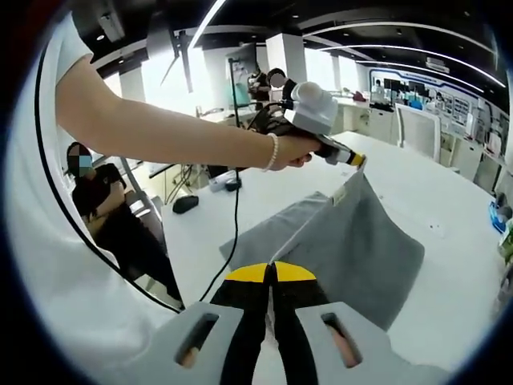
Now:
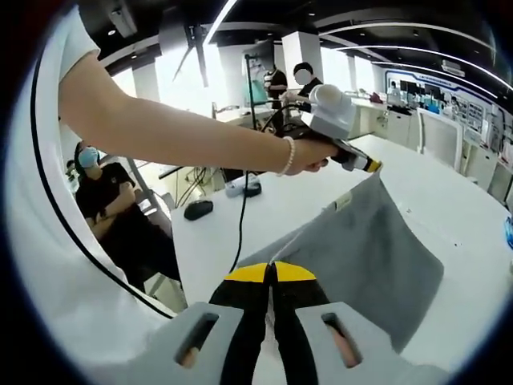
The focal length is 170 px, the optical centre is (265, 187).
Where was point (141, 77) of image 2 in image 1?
[128, 82]
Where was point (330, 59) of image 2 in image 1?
[314, 60]
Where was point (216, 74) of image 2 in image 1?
[200, 78]
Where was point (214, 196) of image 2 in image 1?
[199, 191]
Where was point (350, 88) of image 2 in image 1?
[334, 88]
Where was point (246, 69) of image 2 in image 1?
[229, 72]
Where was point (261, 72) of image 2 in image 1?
[244, 75]
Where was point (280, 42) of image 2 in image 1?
[264, 44]
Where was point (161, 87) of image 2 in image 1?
[147, 92]
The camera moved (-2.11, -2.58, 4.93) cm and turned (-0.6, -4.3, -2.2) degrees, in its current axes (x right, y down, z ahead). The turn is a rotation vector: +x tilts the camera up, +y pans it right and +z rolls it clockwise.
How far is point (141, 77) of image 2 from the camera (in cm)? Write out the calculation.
In image 1: (128, 82)
Lens distortion: too large to triangulate
Depth ≈ 279.0 cm
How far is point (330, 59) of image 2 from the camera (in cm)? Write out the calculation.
In image 1: (314, 60)
Lens distortion: too large to triangulate
Depth ≈ 386.4 cm
